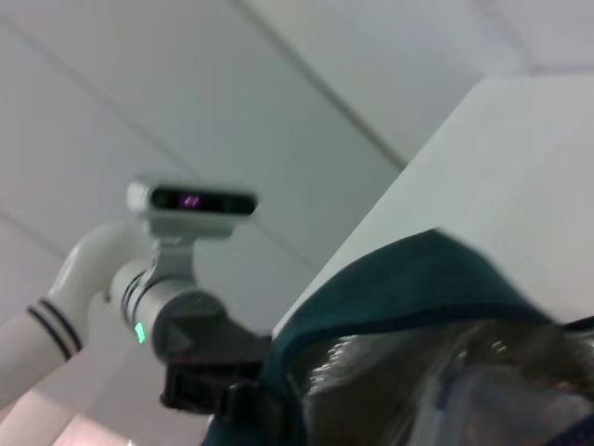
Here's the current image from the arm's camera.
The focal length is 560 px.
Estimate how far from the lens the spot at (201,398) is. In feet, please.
1.0 ft from the camera.
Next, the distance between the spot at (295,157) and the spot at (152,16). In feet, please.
1.6 ft
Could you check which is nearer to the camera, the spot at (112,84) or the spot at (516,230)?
It's the spot at (516,230).
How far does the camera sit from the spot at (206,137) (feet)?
Looks like 4.6 ft.
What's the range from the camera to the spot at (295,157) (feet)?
It's about 4.8 ft away.
